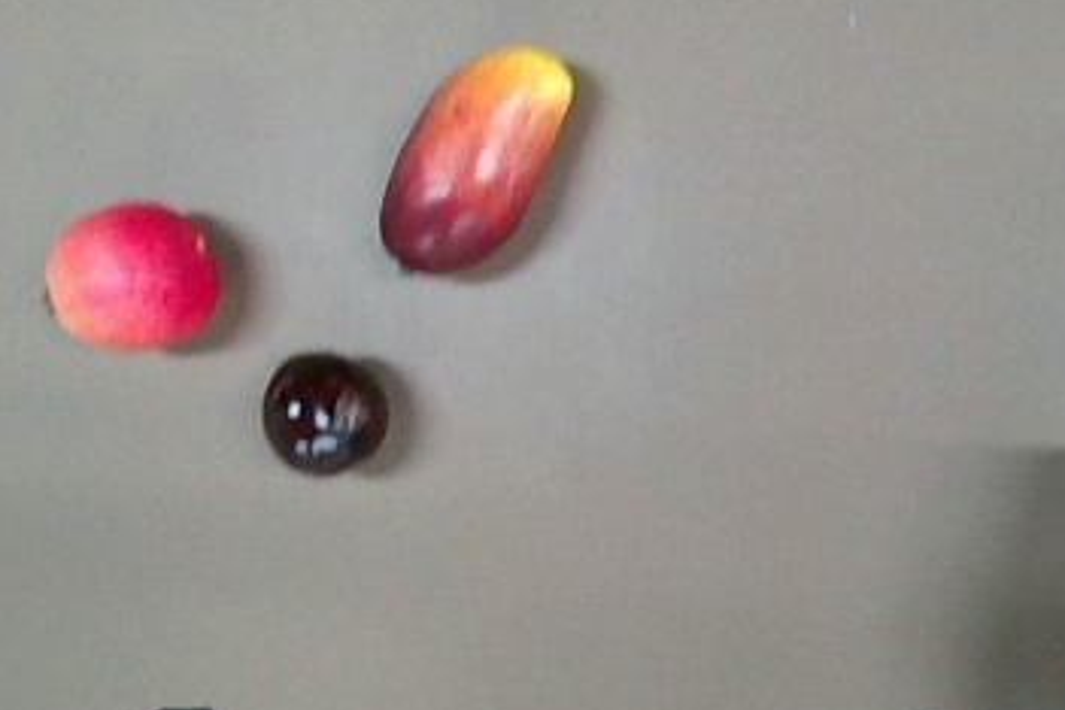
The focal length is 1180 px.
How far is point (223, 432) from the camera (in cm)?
62.1
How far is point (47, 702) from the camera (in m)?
0.642
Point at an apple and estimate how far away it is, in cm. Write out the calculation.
Pixel: (131, 271)
Edge pixels: (47, 276), (219, 276)
Size in pixels = 219 - 47 = 172 px
Physical size ≈ 8.0 cm
Distance = focal length · physical size / size in pixels = 1180 · 8.0 / 172 = 54.9 cm
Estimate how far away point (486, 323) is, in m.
0.594
